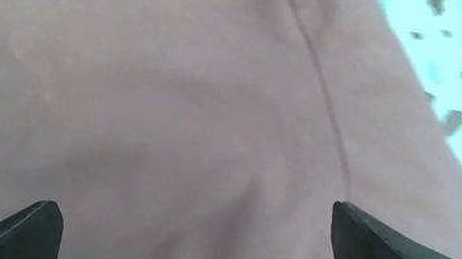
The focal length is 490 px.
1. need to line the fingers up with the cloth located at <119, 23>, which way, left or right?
Left, as far as I can tell.
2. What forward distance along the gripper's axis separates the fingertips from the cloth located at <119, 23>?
8.7 centimeters or so.
